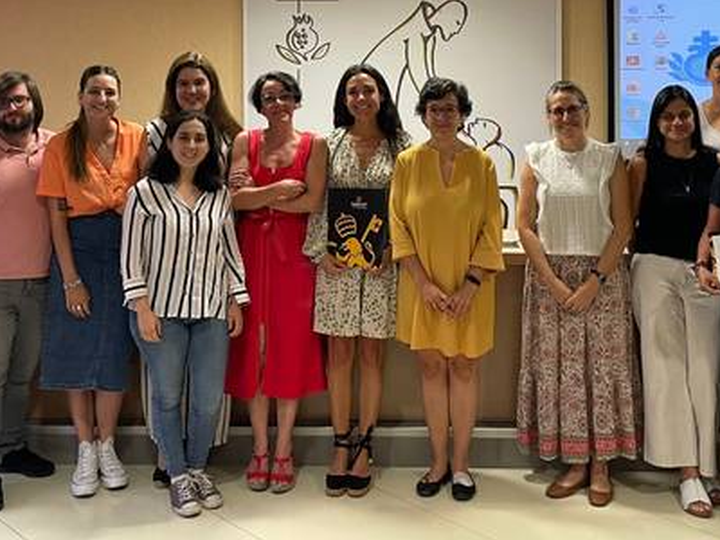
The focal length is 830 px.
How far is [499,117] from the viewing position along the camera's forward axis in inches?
220

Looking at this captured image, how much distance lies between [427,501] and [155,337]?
111 cm

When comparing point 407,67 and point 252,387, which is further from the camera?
point 407,67

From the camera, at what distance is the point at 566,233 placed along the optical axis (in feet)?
9.49

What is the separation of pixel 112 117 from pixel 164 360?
35.2 inches

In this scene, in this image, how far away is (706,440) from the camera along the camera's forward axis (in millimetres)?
2872

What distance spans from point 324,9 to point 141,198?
3.19m

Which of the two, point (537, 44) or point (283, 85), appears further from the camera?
point (537, 44)

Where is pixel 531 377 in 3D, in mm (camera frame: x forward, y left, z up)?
(3070, -636, -396)

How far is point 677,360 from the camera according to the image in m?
2.88

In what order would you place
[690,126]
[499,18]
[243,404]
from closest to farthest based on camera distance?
[690,126], [243,404], [499,18]

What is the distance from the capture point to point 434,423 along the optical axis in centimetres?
302

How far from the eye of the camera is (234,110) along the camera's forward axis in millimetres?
5720

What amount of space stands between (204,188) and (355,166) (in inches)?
21.0

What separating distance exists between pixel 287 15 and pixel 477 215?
127 inches

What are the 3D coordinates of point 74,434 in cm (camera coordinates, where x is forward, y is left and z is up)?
(332, 113, -65)

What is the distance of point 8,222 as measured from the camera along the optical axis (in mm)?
2868

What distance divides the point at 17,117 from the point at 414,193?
1395mm

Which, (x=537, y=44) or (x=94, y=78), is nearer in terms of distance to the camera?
(x=94, y=78)

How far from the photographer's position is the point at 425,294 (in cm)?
283

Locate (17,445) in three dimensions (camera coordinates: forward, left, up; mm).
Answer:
(3230, 1327, -679)

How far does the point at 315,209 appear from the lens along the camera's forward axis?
2939 millimetres

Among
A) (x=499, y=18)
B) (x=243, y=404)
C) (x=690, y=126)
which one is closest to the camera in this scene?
(x=690, y=126)
